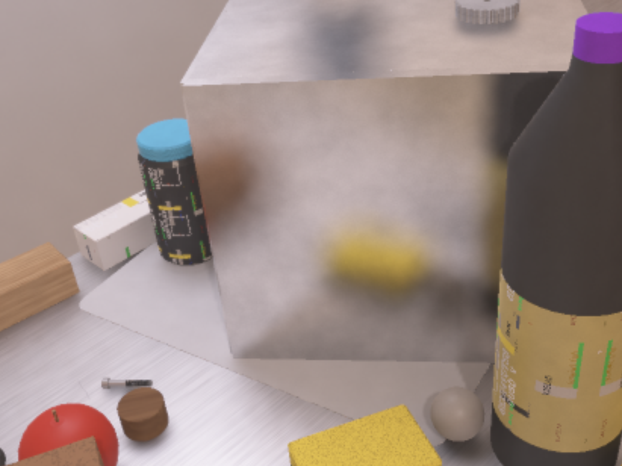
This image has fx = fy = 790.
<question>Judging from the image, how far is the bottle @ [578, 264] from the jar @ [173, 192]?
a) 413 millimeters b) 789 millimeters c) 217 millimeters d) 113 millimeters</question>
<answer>a</answer>
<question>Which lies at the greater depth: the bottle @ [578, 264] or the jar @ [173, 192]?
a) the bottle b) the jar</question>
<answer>b</answer>
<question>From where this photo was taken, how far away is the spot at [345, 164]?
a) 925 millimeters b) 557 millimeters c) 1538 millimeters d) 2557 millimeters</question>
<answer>b</answer>
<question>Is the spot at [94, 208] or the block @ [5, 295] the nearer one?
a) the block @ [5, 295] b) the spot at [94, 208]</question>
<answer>a</answer>
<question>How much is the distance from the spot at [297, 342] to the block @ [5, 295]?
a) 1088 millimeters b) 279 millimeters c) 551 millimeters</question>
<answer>b</answer>
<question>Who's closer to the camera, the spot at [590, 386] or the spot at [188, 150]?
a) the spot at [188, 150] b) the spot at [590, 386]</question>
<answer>b</answer>
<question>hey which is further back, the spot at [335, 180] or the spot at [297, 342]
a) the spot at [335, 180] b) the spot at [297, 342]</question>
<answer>b</answer>
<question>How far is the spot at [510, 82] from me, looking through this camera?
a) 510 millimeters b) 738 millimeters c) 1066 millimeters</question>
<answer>a</answer>
